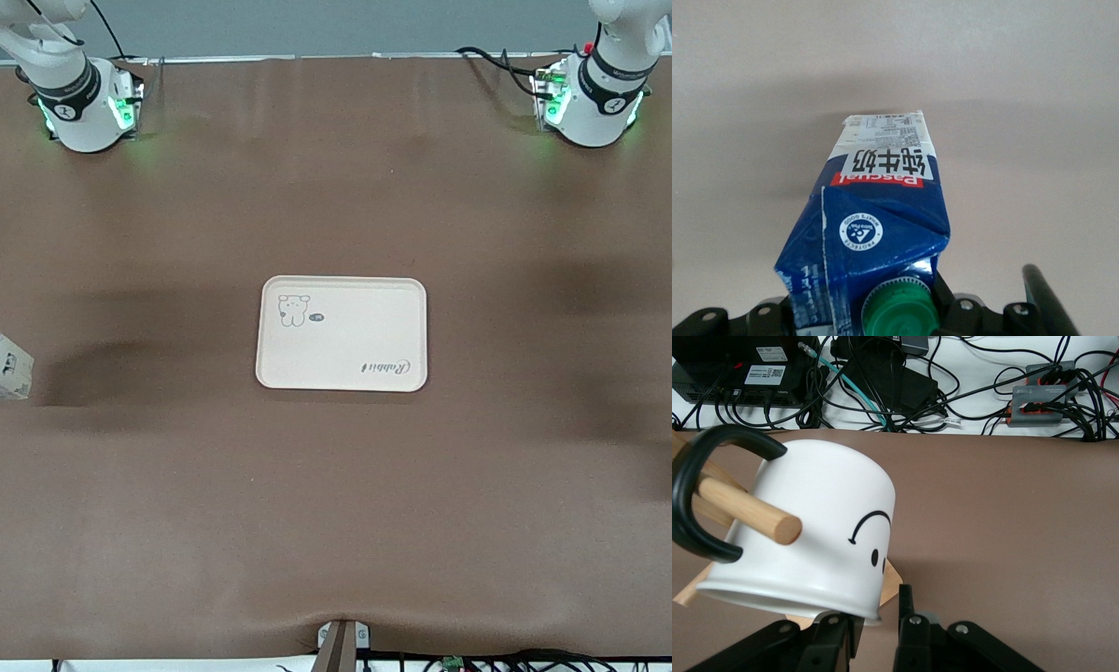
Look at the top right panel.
What is the distance between the carton located at x=878, y=206 and point x=920, y=176, measured point to point? Measure in millimetres. 37
Report the depth value at the carton located at x=878, y=206. Measure in millimetres. 129
Is point x=1035, y=237 or point x=1104, y=88 the nearer one? point x=1104, y=88
Not the pixel distance, the real one: how far is point x=1104, y=88 from point x=1035, y=237? Measure in millimetres. 235
Need to know how much deeper point x=952, y=209 is than point x=920, y=176. Measure in millimetres. 286
Figure out whether point x=783, y=207 or point x=812, y=46 is nearer the camera. point x=812, y=46
Range to point x=694, y=22? Measure in millimetres. 354
